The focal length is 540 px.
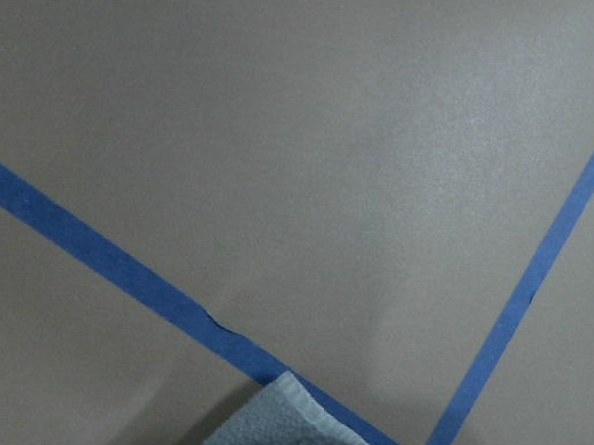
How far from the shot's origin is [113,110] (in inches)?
6.91

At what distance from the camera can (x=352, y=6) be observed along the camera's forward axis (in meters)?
0.200

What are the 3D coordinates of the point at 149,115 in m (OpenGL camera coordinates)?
(-0.048, 0.035, -0.178)

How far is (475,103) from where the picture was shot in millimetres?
213

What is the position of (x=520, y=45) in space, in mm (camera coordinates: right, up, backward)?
(92, 73, -220)

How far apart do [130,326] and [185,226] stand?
1.43 inches

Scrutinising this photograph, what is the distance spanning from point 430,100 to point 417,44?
2.2cm

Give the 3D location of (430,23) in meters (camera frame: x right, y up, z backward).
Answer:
(0.052, 0.077, -0.209)

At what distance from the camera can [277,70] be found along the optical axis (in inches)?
7.53

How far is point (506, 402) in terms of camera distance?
8.32 inches

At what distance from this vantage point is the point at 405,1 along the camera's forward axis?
206 mm

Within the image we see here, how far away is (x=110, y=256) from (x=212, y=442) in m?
0.068

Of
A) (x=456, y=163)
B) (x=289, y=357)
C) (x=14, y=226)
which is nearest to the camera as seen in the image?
(x=14, y=226)

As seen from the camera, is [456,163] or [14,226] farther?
[456,163]

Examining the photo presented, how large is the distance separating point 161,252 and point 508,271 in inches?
5.33

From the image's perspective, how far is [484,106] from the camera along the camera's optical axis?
214mm

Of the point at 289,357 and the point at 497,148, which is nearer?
the point at 289,357

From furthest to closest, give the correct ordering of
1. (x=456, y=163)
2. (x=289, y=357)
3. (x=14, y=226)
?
(x=456, y=163) → (x=289, y=357) → (x=14, y=226)

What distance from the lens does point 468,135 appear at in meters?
0.212

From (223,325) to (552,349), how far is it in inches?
5.43

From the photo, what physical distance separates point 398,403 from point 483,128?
113 millimetres

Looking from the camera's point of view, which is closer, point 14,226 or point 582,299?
point 14,226

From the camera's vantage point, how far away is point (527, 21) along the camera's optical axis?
222 millimetres
